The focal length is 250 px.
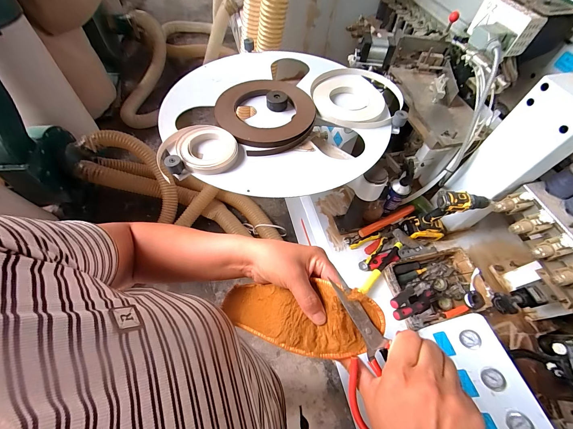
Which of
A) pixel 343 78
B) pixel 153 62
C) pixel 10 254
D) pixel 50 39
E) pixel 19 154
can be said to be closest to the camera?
pixel 10 254

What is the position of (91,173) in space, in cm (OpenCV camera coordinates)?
(-108.0, -23.0, 139.9)

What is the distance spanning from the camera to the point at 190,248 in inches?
13.73

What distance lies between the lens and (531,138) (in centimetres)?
66.8

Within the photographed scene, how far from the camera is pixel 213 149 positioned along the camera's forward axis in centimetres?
72.5

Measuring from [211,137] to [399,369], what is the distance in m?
0.710

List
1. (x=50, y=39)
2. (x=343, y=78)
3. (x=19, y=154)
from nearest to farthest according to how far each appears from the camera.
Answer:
(x=343, y=78) → (x=19, y=154) → (x=50, y=39)

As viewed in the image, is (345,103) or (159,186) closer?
(345,103)

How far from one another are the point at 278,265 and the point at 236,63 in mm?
1030

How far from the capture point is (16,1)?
1220 millimetres

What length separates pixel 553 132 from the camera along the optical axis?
2.022 ft

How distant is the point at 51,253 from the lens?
0.725 feet

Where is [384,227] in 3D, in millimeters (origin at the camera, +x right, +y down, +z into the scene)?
(389, 52, 1010)

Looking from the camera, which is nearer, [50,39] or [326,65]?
[326,65]

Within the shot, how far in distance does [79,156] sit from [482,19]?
183.7 centimetres

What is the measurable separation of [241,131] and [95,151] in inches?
45.69

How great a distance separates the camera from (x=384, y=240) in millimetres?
972

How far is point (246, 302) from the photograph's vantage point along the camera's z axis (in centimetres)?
35.3

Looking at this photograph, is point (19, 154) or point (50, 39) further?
point (50, 39)

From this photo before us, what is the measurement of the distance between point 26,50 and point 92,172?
0.665m

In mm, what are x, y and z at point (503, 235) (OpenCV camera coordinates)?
(868, 83, 1012)

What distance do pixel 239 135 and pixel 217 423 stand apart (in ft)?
2.172

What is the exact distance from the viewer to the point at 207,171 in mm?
675
